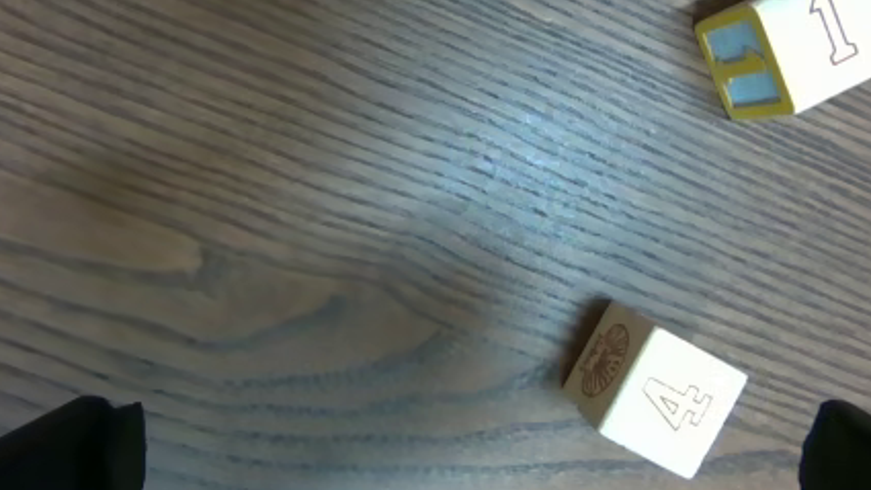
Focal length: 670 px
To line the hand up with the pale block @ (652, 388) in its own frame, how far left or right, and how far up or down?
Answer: Move 5.1 cm to the right and 4.0 cm down.
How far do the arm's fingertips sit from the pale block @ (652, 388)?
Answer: Estimated at 8.5 cm.
